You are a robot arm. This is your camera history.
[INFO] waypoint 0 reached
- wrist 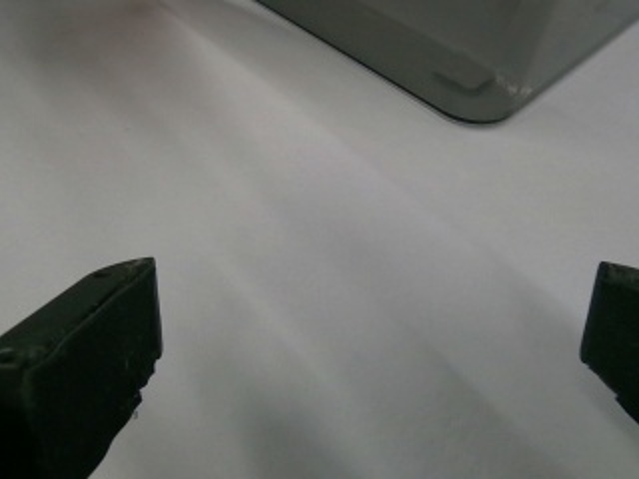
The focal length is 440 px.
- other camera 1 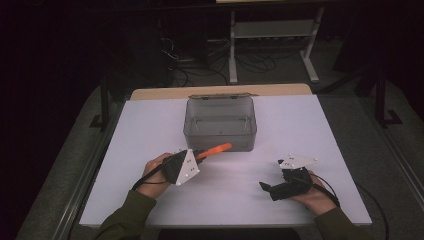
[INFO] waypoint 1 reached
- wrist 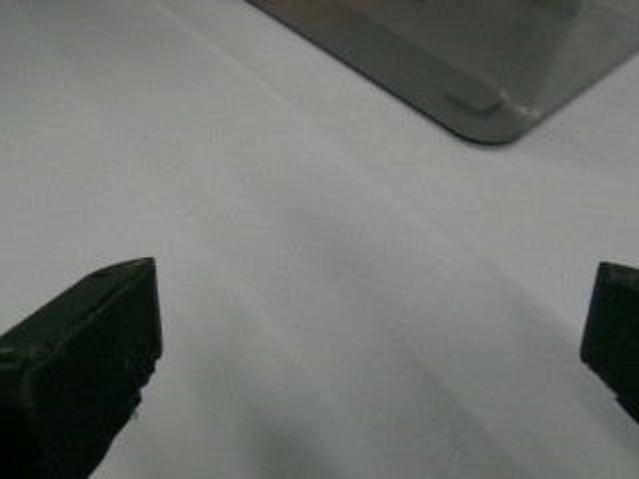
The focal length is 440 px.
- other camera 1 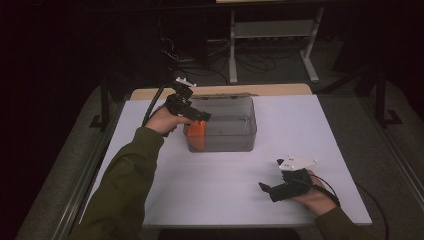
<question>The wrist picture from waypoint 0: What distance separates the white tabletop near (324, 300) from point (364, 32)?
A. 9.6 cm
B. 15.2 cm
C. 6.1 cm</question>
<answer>B. 15.2 cm</answer>
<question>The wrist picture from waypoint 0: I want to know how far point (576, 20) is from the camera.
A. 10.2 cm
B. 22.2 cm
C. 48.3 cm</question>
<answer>B. 22.2 cm</answer>
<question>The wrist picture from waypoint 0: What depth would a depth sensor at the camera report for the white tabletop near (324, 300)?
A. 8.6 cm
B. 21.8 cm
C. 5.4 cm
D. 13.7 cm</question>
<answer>D. 13.7 cm</answer>
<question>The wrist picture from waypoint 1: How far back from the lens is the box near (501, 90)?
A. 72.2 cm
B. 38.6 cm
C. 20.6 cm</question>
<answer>C. 20.6 cm</answer>
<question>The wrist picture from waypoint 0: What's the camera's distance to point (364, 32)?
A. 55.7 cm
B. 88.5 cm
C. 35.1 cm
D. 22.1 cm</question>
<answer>D. 22.1 cm</answer>
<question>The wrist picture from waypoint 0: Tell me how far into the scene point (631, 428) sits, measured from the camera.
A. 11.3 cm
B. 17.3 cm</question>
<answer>A. 11.3 cm</answer>
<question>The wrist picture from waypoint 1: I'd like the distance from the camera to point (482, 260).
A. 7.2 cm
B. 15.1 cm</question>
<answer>B. 15.1 cm</answer>
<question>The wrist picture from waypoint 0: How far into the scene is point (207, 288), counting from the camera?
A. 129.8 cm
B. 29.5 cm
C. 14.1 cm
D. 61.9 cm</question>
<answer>C. 14.1 cm</answer>
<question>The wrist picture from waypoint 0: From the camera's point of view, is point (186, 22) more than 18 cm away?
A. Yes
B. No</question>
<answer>A. Yes</answer>
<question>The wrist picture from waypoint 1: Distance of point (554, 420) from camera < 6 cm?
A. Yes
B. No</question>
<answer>B. No</answer>
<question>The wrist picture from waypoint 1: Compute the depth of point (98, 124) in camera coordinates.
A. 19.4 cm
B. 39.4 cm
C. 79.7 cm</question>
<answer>A. 19.4 cm</answer>
